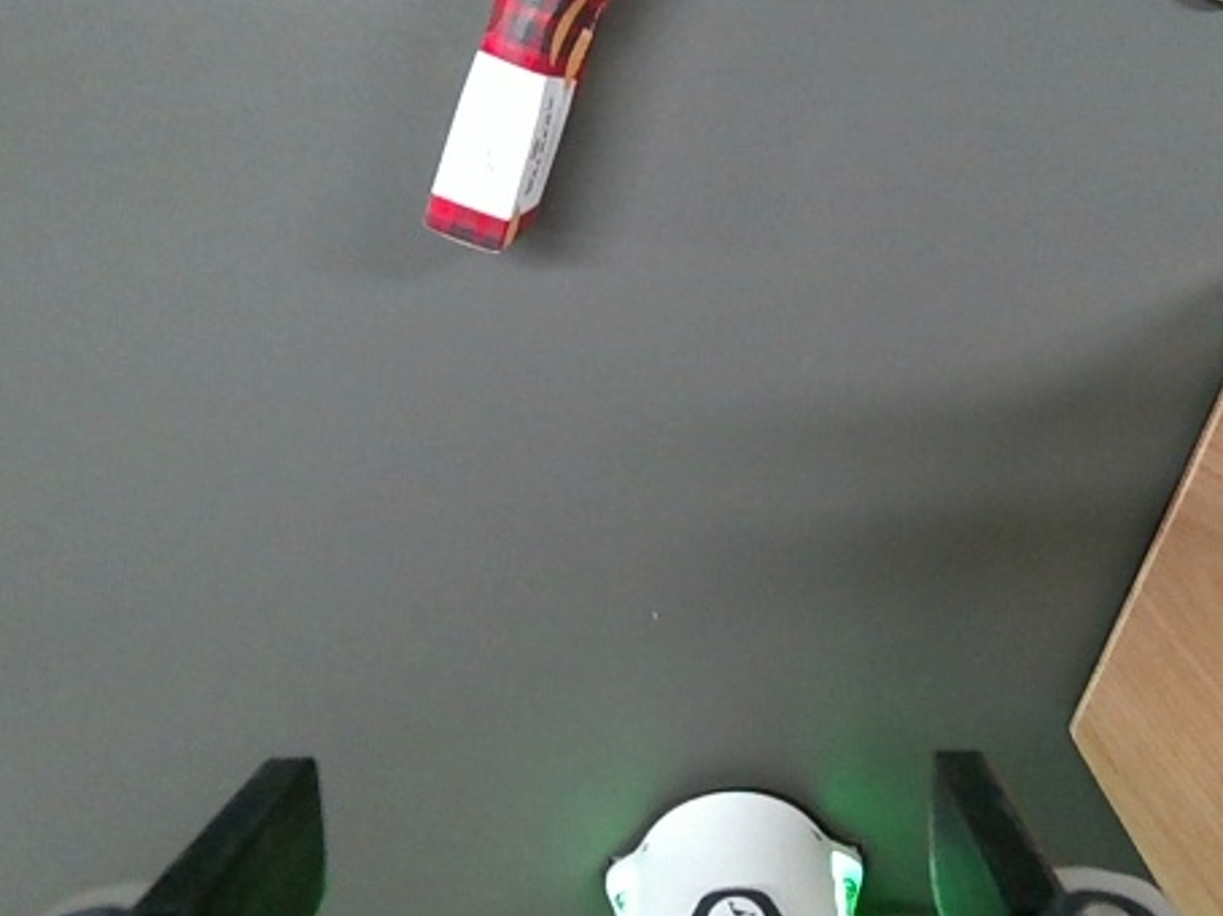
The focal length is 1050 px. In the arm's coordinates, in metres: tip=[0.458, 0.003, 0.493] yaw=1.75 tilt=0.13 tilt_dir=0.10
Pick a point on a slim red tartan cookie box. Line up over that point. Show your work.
Slim red tartan cookie box: at (534, 22)
Going straight down, the gripper lands at: (680, 275)
Offset right in the image ≈ -0.066 m
Offset up in the image ≈ 0.137 m
Image right, in the arm's axes = (cos(yaw), sin(yaw)) = (cos(1.75), sin(1.75)) = (-0.178, 0.984)
Image up, in the arm's axes = (-sin(yaw), cos(yaw)) = (-0.984, -0.178)
Move = offset right × image right + offset up × image up = -0.066 × (-0.178, 0.984) + 0.137 × (-0.984, -0.178) = (-0.123, -0.089) m
Goal = tip + move = (0.458, 0.003) + (-0.123, -0.089) = (0.335, -0.086) m
Length of the move = √((-0.123)² + (-0.089)²) = 0.152 m
Lined up to begin with (within 0.02 m)? 0.152 ≥ 0.02, so no
